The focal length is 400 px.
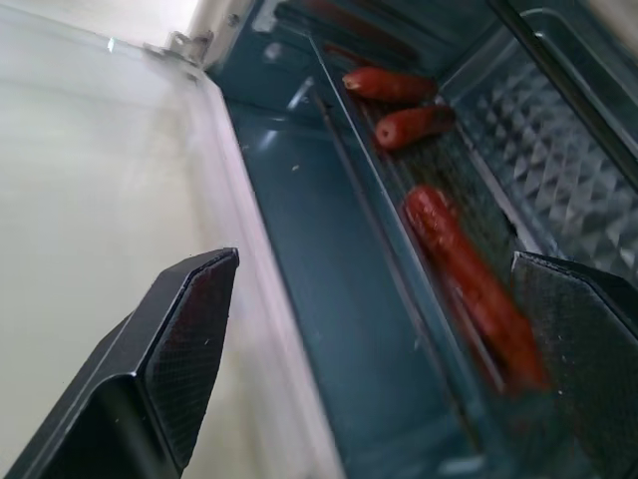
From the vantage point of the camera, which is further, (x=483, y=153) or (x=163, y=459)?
(x=483, y=153)

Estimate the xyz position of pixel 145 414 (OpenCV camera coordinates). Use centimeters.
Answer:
(-2.6, 2.7, 6.0)

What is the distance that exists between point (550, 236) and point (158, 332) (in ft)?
1.160

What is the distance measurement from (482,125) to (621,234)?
0.486ft

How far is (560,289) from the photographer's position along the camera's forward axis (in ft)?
0.265

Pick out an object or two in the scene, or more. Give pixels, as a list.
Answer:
- ribbed metal sausage tray (469,200)

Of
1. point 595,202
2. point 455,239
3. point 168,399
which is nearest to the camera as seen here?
point 168,399

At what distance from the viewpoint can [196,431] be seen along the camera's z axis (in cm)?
7.4

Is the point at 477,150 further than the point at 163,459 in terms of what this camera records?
Yes

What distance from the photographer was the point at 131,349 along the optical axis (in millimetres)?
61

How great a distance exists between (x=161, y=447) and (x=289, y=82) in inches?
10.07

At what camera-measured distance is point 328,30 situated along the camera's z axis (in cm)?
25.8

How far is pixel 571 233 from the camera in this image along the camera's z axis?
1.063 feet

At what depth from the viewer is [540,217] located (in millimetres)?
341

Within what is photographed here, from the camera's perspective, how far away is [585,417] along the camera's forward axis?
7.2 cm

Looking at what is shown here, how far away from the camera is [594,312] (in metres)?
0.070

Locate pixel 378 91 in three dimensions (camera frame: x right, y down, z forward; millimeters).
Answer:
(45, -105, 279)

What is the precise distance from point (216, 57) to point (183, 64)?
0.069 feet
